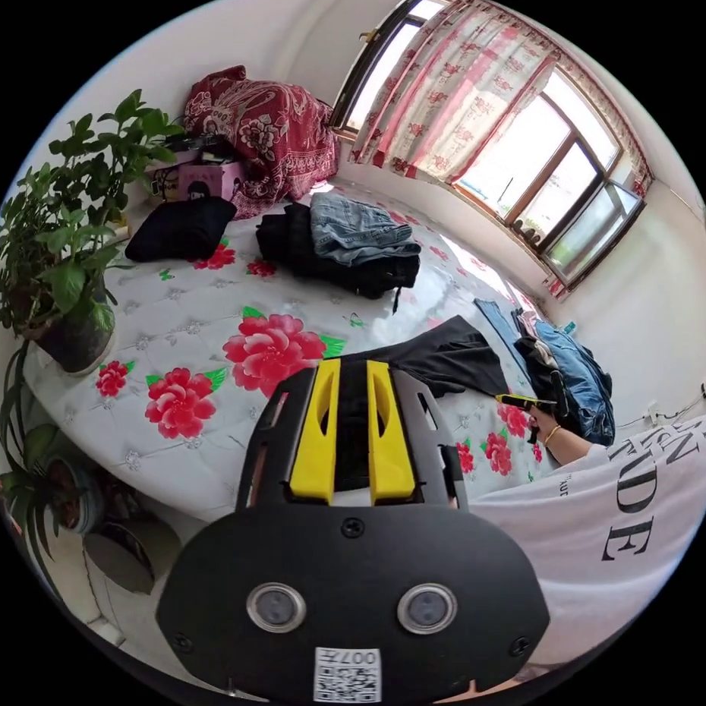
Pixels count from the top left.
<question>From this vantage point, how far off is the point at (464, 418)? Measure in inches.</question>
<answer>20.7 in.</answer>
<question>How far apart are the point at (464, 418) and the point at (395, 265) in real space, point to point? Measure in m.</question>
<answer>About 0.490 m, straight-line.</answer>
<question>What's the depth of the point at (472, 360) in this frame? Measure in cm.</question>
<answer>Around 65.4 cm.</answer>
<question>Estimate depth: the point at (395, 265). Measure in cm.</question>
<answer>Somewhere near 61.0 cm.</answer>
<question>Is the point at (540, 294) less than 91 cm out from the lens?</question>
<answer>No.</answer>
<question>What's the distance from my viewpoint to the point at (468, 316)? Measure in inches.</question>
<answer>About 34.8 in from the camera.</answer>
